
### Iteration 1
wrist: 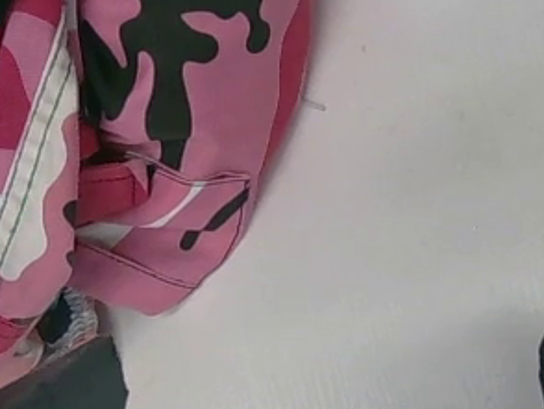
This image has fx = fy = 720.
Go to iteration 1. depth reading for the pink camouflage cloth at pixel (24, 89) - 293 millimeters

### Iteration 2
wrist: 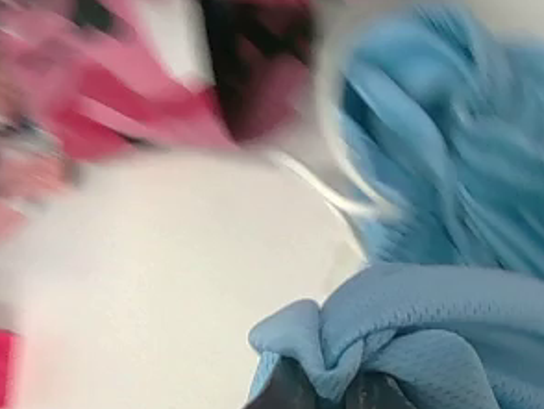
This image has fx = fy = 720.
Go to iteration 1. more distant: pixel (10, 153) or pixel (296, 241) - pixel (296, 241)
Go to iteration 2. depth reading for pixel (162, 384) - 437 millimeters
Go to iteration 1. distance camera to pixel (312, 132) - 356 millimeters
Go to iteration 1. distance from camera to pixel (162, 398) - 375 millimeters
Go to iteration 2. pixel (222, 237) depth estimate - 431 millimeters
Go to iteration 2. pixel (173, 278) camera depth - 447 millimeters
